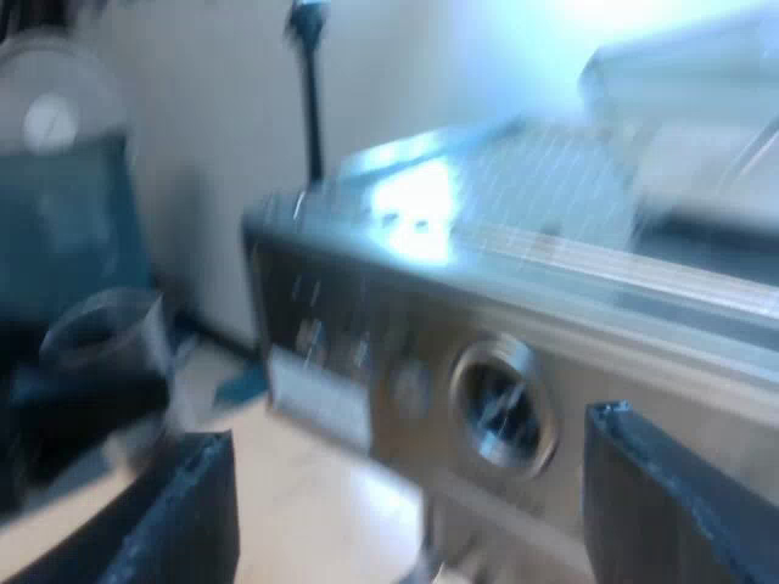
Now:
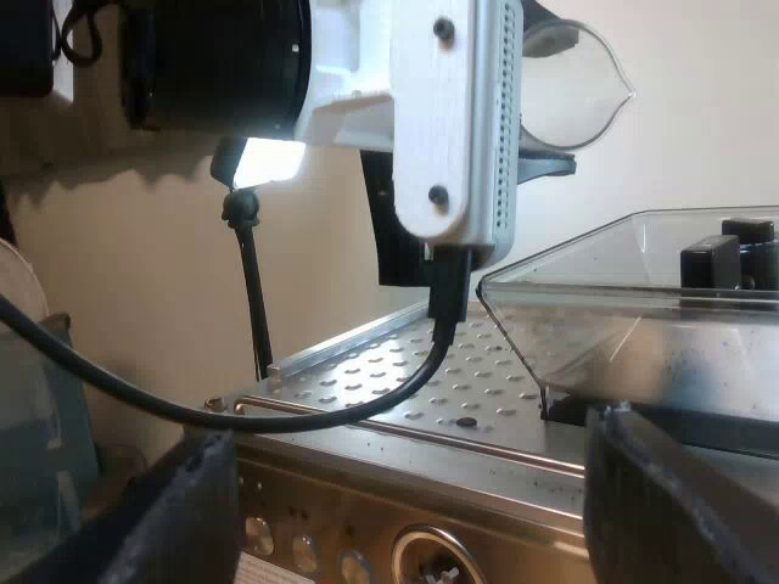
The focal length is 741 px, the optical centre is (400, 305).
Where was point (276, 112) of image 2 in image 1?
out of view
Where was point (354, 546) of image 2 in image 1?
[412, 360]
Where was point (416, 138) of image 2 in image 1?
out of view
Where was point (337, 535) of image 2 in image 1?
[394, 349]
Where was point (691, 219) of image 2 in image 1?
out of view
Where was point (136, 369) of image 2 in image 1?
[189, 203]
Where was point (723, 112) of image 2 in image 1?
out of view
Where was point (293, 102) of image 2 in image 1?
out of view
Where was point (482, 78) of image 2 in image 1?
out of view
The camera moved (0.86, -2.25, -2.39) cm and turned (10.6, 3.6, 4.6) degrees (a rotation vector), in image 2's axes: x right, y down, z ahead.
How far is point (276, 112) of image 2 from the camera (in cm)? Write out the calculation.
Same point in image 1: out of view, so can't triangulate
Depth by eye ≈ 26.3 cm
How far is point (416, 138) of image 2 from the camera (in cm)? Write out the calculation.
Same point in image 1: out of view, so can't triangulate
Depth by eye ≈ 21.2 cm
